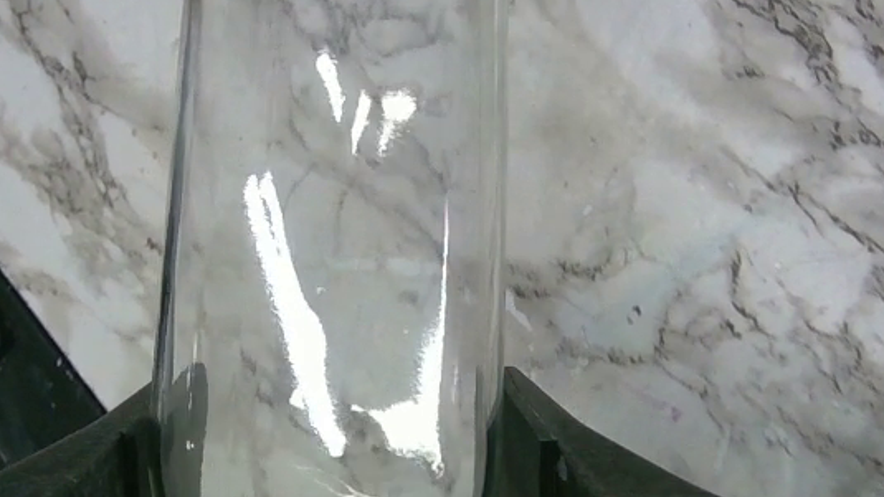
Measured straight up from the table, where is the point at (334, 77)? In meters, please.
It's 0.160m up.
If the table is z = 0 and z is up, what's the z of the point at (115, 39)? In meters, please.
Its height is 0.000m.
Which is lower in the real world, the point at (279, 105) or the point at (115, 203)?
The point at (115, 203) is lower.
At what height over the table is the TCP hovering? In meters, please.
I'd estimate 0.130m.
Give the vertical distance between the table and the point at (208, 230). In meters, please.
It's 0.170m up.
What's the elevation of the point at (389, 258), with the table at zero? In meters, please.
It's 0.163m up.
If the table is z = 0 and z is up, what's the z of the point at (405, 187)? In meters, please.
It's 0.160m up.
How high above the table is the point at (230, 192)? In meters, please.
Its height is 0.169m.
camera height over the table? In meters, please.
The camera is at 0.267m.
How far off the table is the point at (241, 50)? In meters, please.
Its height is 0.164m.
